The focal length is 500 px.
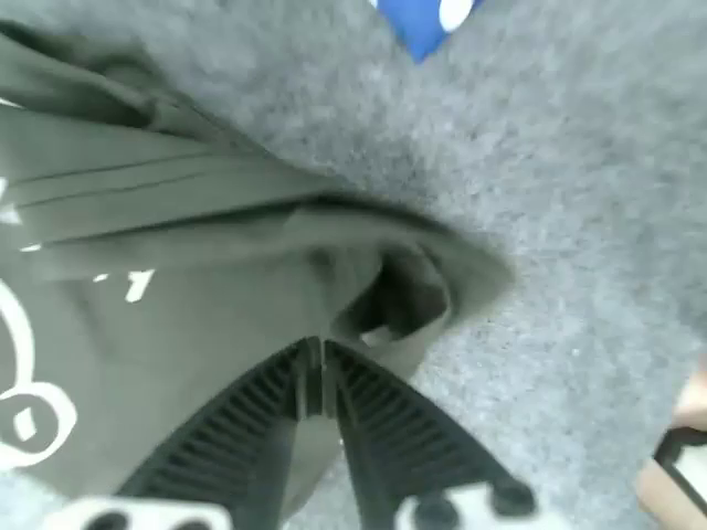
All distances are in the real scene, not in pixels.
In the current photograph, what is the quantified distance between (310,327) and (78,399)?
0.092 m

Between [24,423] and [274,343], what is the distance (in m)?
0.103

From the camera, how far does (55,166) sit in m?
0.144

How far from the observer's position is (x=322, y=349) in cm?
12.7

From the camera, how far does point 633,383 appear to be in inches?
7.34

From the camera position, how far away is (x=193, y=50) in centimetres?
16.4

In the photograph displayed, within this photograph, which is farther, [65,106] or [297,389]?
[65,106]

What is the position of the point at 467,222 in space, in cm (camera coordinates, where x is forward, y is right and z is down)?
(17.5, 4.1, -1.5)

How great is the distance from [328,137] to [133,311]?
0.298ft

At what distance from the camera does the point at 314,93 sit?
0.166m

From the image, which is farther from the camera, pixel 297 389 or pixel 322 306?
pixel 322 306

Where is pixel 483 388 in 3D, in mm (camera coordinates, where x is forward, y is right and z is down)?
(192, 51, 47)

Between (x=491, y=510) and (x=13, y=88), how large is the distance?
170mm

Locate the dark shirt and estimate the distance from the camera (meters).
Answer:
(167, 277), 0.168 meters

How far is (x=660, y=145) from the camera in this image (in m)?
0.165

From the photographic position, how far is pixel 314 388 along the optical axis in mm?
121

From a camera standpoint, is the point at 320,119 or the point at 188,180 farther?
the point at 320,119

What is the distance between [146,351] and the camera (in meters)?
0.179
